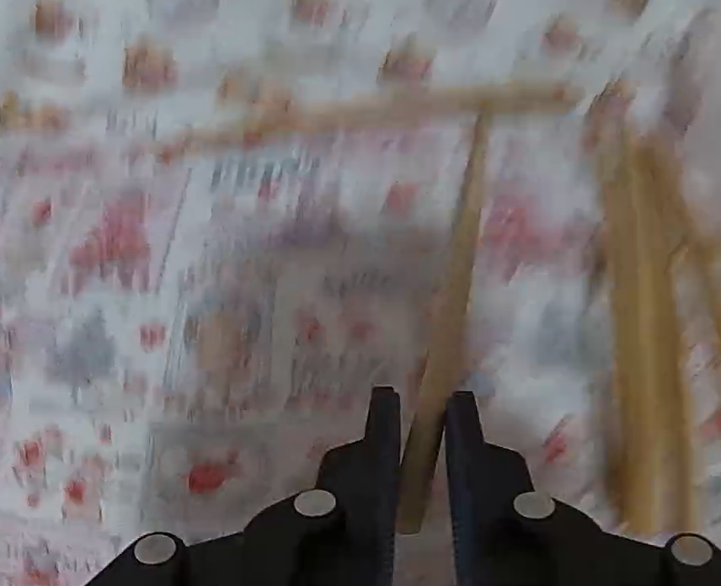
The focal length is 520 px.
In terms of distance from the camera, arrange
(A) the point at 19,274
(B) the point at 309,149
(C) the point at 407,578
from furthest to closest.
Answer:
(B) the point at 309,149 → (A) the point at 19,274 → (C) the point at 407,578

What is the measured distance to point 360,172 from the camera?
23.6 cm

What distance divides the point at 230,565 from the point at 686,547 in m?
0.070

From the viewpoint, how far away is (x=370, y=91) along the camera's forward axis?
258 millimetres

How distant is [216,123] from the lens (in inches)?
10.26

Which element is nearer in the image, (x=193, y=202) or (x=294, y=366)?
(x=294, y=366)

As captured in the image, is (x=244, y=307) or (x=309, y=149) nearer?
(x=244, y=307)

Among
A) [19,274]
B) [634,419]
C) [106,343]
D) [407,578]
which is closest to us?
[407,578]

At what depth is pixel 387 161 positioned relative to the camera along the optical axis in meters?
0.241

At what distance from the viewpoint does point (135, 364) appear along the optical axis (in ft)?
0.557

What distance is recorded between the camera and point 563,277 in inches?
7.71

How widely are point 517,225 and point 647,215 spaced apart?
7.0 cm

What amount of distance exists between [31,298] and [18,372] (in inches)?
1.42

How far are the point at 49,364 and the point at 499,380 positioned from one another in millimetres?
164

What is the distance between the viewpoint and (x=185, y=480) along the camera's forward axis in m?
0.145

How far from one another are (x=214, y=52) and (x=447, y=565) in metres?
0.236

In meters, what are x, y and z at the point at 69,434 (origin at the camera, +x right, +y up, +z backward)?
(-0.100, -0.048, -0.152)

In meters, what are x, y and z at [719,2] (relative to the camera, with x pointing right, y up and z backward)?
(0.203, 0.168, -0.209)

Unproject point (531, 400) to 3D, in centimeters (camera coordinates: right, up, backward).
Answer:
(5.6, -3.6, -16.2)

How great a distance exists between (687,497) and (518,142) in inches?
7.51

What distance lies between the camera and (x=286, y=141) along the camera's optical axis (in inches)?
9.86

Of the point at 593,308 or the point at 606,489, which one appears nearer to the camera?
the point at 606,489

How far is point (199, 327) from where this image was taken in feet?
0.590
